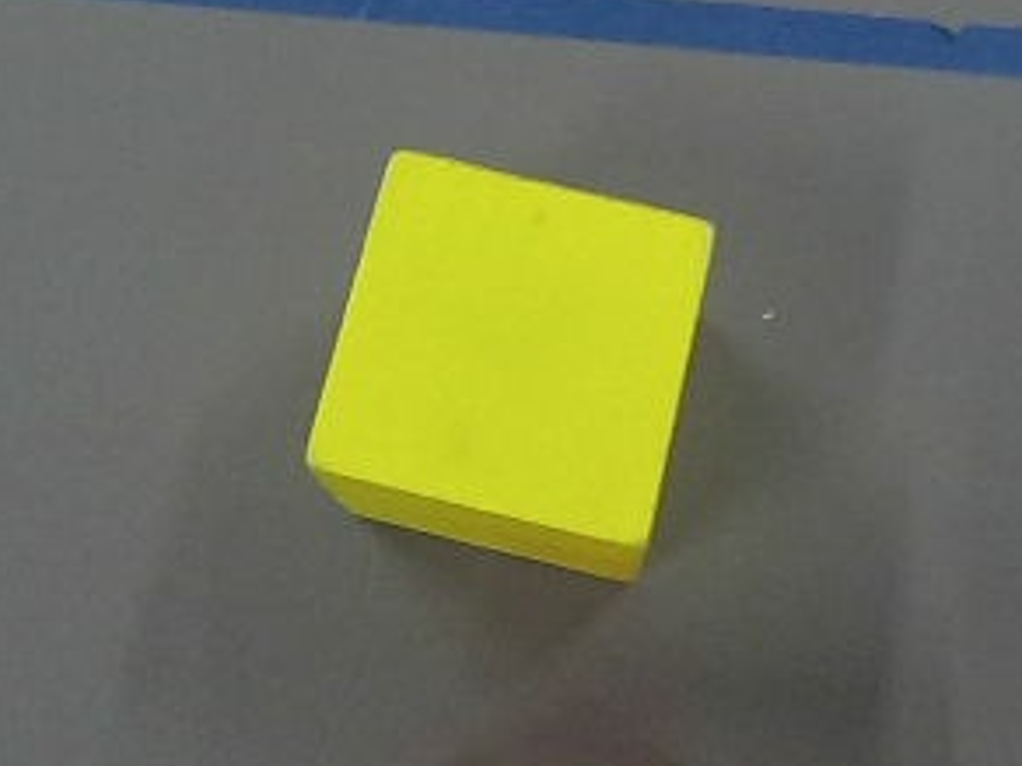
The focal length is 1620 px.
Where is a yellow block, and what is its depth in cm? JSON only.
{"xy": [498, 410], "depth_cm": 19.7}
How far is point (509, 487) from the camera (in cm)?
19.5
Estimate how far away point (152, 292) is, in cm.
25.6
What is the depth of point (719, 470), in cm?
24.8
